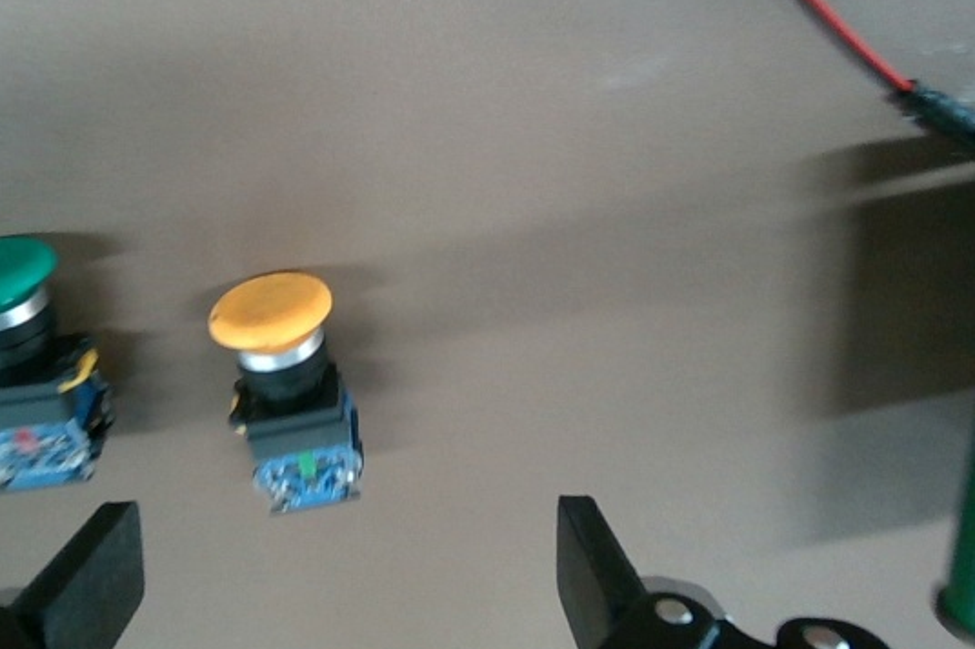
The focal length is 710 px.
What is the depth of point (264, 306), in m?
0.220
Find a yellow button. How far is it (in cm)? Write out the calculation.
Position in the image: (273, 311)
Endpoints: (209, 329), (331, 299)
Apparent size = sqrt((331 - 209)^2 + (329 - 299)^2) = 126 px
Real size: about 3.8 cm
Distance from the camera = focal length * real size / apparent size = 710 * 3.8 / 126 = 21.4 cm
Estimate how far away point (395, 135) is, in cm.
22.6
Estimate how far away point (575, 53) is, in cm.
22.1
